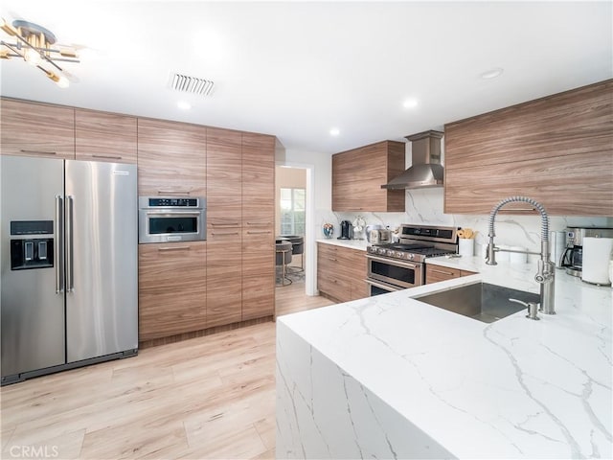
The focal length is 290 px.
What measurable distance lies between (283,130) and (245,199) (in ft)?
2.95

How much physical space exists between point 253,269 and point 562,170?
9.85 ft

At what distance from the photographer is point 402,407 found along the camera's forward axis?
0.68 metres

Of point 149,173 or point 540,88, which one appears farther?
point 149,173

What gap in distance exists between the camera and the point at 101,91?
2240 millimetres

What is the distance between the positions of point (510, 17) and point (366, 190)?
277 centimetres

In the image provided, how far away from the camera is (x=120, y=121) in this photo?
274 cm

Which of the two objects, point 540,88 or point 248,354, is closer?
point 540,88

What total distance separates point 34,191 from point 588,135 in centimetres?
419

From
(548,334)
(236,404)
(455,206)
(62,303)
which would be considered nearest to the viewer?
(548,334)

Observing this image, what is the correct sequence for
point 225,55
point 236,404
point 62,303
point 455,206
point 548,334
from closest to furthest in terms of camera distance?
point 548,334
point 225,55
point 236,404
point 62,303
point 455,206

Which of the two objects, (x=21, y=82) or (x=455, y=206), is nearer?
(x=21, y=82)

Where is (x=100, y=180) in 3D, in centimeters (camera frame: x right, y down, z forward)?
(-181, -43, 256)

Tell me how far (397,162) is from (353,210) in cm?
90

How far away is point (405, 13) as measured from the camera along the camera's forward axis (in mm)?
1364

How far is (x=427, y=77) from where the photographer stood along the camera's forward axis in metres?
2.00

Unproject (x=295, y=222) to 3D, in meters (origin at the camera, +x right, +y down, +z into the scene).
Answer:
(-0.30, -0.19, 7.83)

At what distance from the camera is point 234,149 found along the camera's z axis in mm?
3297

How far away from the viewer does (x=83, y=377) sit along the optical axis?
2412 mm

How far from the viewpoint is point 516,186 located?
249 centimetres

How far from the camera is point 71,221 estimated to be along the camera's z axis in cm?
246

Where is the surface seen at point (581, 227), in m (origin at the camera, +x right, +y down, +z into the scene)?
(2.20, -0.02, 2.34)

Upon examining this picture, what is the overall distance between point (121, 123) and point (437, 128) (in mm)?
3257
